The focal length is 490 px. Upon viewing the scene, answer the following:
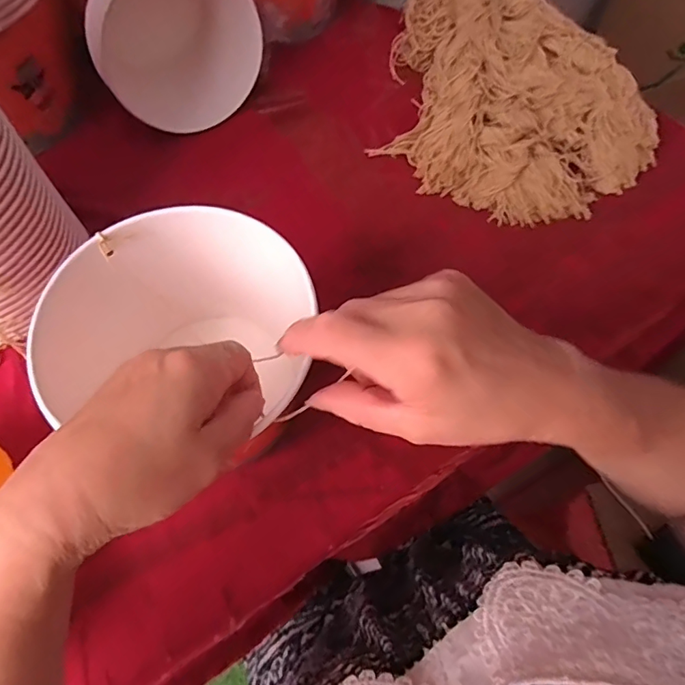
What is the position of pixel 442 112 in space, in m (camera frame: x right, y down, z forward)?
(0.102, -0.237, 0.502)

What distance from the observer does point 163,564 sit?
0.352m

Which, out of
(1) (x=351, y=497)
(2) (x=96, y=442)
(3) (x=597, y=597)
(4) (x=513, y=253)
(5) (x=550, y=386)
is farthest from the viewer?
(4) (x=513, y=253)

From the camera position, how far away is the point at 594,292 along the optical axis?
0.474 m

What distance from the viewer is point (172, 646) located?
334mm

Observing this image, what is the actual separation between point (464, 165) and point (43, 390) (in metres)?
0.419

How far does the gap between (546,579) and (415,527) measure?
31.5cm

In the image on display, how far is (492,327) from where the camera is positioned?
0.234 meters

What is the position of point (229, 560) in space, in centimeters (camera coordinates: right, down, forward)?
(-8.3, 15.7, 35.5)

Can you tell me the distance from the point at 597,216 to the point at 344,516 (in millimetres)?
381

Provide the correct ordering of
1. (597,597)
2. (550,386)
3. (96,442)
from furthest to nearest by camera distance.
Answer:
(597,597)
(550,386)
(96,442)

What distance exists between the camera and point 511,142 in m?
0.486

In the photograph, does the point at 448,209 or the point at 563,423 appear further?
the point at 448,209

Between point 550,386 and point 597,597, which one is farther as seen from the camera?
point 597,597

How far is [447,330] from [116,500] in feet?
0.495

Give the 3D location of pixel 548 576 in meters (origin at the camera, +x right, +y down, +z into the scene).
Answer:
(0.113, 0.129, 0.280)

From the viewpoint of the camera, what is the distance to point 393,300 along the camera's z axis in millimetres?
235

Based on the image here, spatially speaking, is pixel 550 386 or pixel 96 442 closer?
pixel 96 442

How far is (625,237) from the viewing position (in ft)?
1.627

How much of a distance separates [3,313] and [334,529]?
31.4 centimetres

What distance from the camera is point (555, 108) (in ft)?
1.628

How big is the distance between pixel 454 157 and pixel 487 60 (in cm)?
10.8

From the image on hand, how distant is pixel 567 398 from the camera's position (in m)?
0.238
